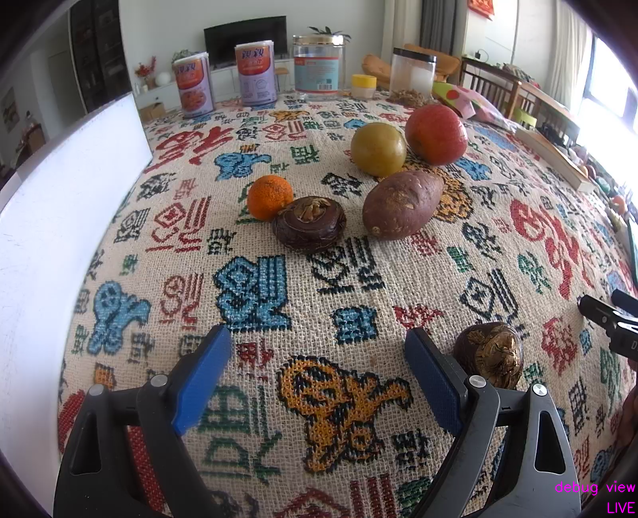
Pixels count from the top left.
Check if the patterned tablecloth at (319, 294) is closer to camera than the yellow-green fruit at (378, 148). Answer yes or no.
yes
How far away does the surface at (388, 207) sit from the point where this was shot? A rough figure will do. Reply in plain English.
Estimated at 0.13 metres.
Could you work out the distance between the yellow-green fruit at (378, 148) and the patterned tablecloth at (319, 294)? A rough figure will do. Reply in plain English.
0.13 metres or so.
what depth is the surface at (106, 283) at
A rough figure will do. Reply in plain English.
0.13 metres or so.
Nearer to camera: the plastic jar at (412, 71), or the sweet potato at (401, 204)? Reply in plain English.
The sweet potato, I think.
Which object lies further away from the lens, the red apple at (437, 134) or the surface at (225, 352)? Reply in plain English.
Looks like the red apple at (437, 134).
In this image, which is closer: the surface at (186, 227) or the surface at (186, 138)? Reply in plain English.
The surface at (186, 227), I think.
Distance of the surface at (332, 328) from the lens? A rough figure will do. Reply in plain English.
Looks like 0.12 metres.
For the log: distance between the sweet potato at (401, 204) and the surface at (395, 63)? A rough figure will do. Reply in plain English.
I'd say 0.40 metres.
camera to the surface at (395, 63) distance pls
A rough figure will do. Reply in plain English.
I'd say 0.33 metres.
